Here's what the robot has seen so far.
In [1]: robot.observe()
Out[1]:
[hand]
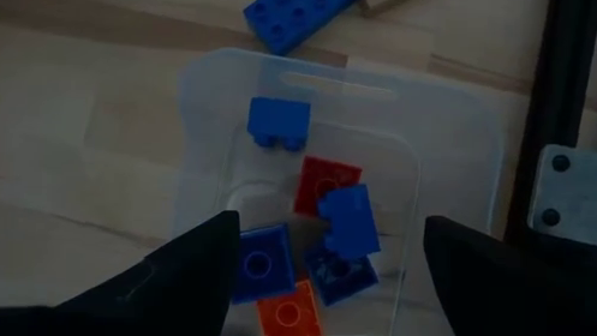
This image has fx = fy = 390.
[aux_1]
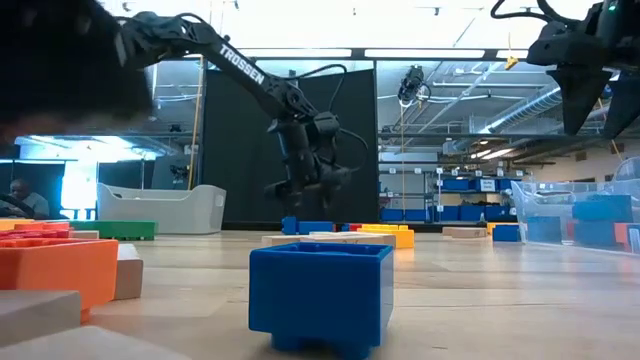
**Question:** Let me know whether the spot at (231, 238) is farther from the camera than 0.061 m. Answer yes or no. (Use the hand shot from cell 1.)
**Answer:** Yes

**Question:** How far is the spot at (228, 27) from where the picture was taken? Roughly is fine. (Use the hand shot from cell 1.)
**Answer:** Approx. 0.25 m

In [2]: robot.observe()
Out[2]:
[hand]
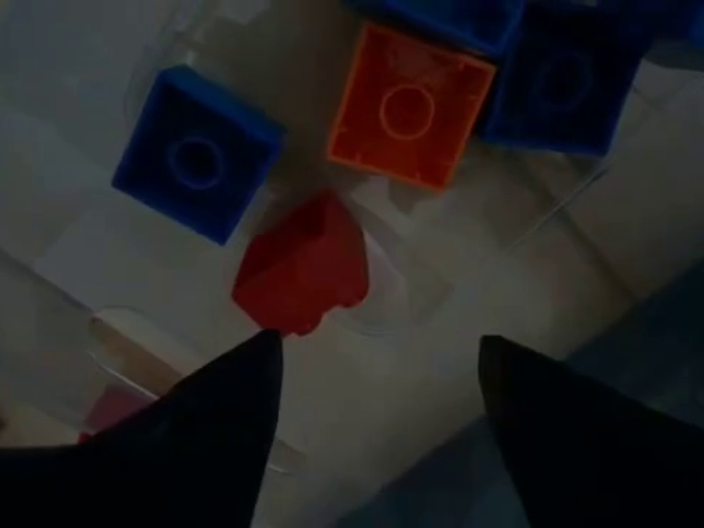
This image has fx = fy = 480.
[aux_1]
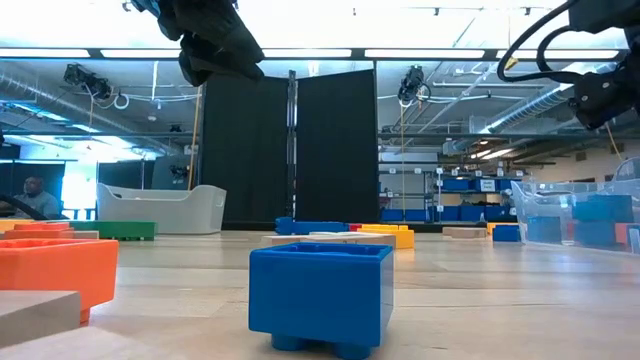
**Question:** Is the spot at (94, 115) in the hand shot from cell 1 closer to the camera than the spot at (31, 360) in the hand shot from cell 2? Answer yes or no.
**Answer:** No

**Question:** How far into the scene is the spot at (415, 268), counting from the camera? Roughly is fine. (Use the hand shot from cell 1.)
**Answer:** Approx. 0.24 m

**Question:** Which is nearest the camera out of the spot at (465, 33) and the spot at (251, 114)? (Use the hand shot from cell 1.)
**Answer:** The spot at (251, 114)

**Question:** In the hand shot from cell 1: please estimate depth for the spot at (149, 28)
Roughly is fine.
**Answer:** Approx. 0.25 m

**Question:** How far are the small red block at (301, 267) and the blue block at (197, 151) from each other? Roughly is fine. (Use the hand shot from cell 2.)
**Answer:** Approx. 0.04 m

